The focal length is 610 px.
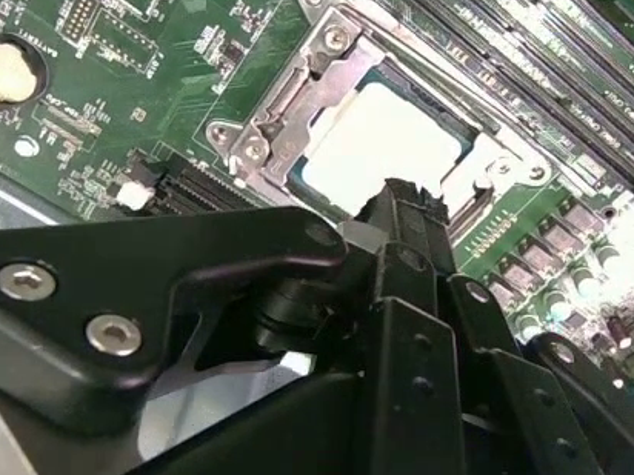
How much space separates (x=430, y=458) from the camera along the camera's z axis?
0.227 feet

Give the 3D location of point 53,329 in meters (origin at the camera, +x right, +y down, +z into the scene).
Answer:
(-0.029, 0.010, 0.069)

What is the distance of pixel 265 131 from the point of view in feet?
0.671

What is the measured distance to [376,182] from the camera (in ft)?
0.675

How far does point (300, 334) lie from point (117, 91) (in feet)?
0.438

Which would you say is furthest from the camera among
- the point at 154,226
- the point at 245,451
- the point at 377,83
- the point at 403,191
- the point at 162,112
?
the point at 162,112

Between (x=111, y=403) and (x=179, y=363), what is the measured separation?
0.086 ft

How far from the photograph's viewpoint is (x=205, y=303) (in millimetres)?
93

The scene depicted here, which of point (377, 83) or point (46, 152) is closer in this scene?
point (377, 83)

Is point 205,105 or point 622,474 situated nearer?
point 622,474

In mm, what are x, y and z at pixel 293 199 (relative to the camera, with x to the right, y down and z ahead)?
(-8, -13, 217)

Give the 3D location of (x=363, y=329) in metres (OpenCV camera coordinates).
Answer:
(0.008, 0.015, 0.097)

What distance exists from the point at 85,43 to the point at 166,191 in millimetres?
53

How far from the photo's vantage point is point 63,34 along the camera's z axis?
201mm

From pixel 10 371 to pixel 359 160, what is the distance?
148mm

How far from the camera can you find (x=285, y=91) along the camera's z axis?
0.195 meters

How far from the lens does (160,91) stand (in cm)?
20.7

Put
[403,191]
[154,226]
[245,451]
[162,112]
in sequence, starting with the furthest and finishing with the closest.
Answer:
[162,112], [403,191], [154,226], [245,451]

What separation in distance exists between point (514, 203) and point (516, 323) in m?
0.054

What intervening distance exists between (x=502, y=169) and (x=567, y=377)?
0.356 ft

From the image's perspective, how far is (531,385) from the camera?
92mm

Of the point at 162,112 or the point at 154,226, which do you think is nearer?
the point at 154,226

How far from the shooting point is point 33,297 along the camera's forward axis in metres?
0.071
